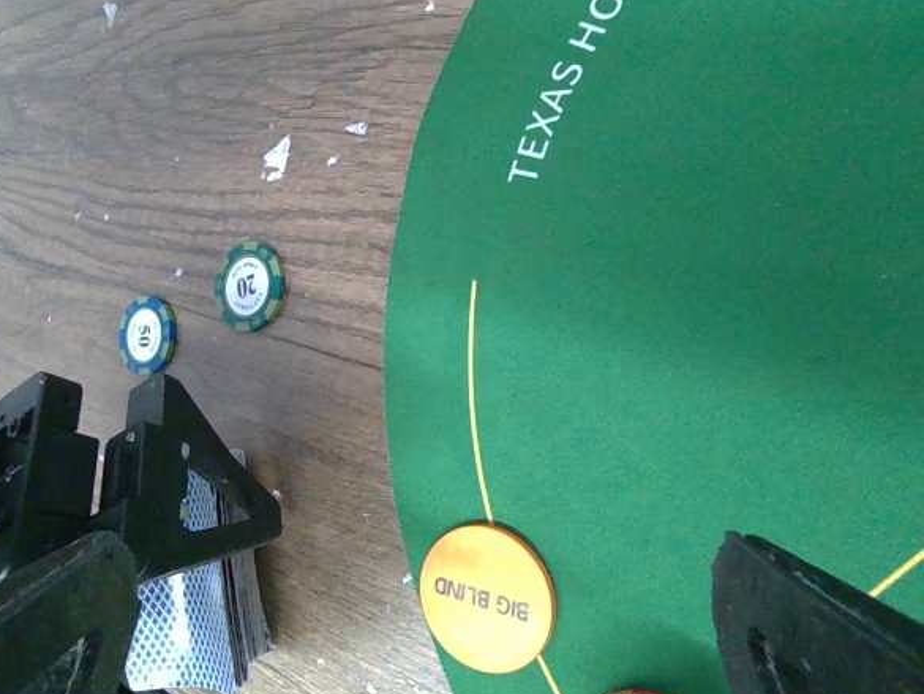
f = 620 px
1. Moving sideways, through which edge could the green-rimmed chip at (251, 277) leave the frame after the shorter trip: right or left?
left
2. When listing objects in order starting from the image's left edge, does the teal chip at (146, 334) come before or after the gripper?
before
